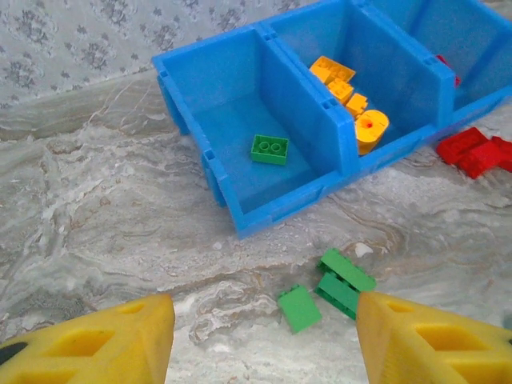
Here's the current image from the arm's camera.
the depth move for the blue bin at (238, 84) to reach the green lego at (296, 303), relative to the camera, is closer
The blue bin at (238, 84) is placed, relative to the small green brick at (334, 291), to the left in this shot.
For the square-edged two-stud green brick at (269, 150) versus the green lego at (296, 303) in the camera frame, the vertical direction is up.
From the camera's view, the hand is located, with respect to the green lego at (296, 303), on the left.
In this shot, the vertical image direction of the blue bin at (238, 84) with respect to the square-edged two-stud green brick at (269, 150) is up.
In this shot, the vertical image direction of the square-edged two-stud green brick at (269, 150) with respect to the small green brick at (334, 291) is up.
